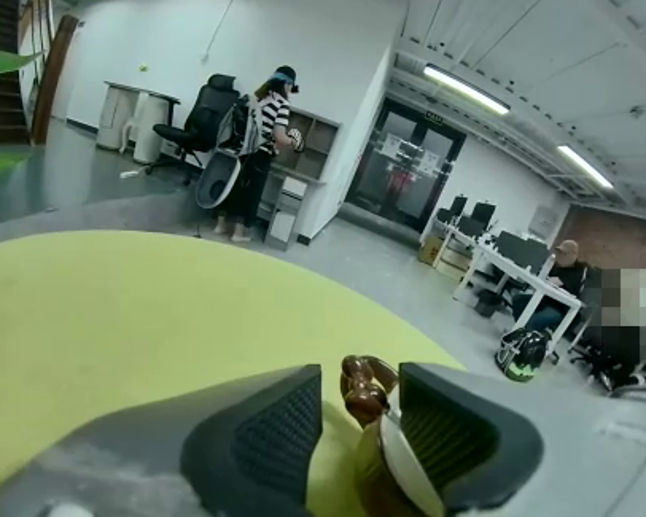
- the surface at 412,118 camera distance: 3560mm
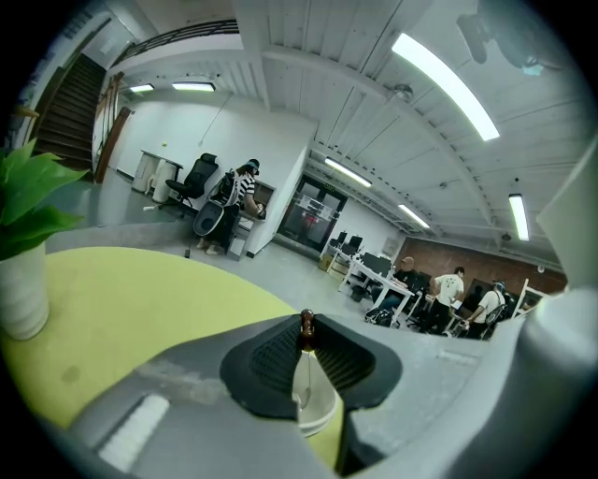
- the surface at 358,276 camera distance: 4098mm
